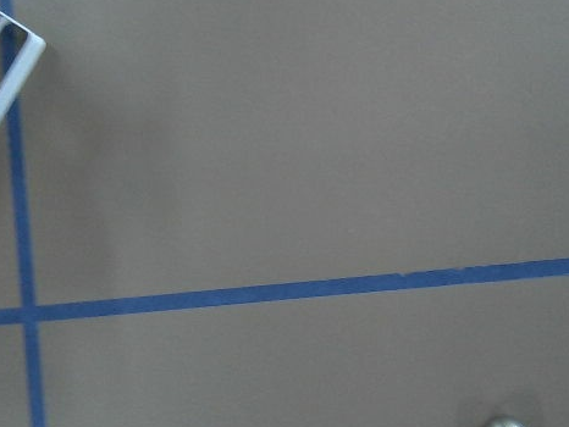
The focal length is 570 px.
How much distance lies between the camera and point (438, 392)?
1.085ft

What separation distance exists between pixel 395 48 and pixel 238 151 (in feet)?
0.38

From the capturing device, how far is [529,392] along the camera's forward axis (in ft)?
1.06

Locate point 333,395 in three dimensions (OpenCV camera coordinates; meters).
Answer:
(0.029, 0.108, 0.339)

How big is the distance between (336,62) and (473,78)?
84 millimetres

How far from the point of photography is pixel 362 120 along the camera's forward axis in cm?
34.7

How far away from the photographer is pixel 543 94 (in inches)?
13.13

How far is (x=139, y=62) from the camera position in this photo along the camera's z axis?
1.206 ft

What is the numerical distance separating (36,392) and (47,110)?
180 millimetres

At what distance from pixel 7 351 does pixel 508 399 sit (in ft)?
1.01

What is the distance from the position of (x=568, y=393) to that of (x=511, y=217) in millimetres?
105

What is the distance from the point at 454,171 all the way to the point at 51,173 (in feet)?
0.83

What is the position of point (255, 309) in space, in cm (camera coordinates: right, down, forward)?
(-1.7, 5.8, 34.8)

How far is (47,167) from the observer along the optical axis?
1.219 feet

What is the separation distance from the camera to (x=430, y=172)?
0.34 m

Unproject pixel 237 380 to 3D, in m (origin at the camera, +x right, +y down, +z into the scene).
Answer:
(-0.028, 0.101, 0.347)

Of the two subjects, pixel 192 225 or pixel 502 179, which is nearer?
pixel 502 179

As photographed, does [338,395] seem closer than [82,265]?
Yes

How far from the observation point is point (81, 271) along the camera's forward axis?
0.36 metres

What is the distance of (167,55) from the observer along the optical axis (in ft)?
1.20
